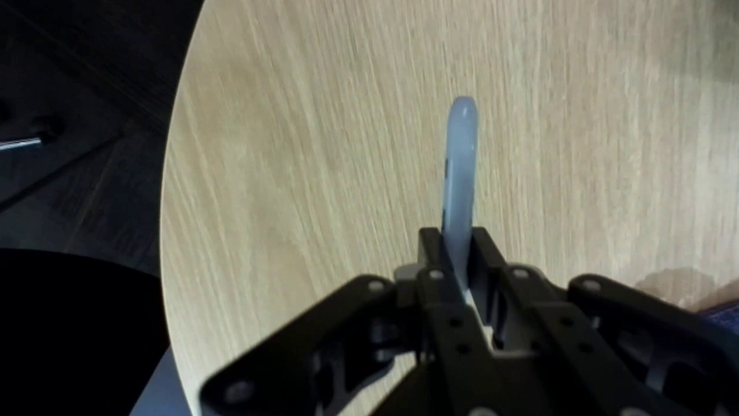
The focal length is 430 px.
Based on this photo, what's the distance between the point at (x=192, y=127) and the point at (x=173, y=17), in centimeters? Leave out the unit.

89.8

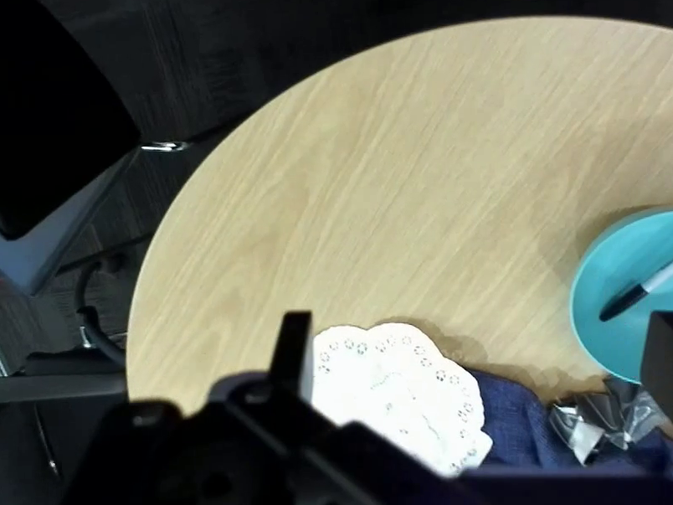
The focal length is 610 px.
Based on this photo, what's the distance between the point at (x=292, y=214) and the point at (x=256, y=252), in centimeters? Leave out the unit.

6.0

